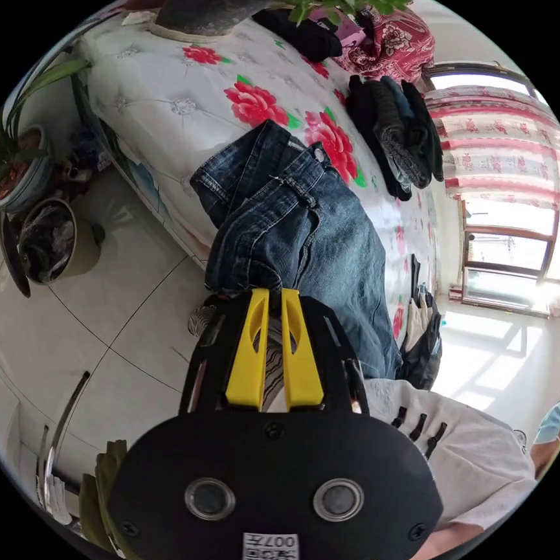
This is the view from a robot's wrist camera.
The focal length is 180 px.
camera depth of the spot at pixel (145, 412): 0.73 m
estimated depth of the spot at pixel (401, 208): 0.73 m
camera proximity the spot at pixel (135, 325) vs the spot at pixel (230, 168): the spot at pixel (230, 168)
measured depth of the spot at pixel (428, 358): 0.88 m
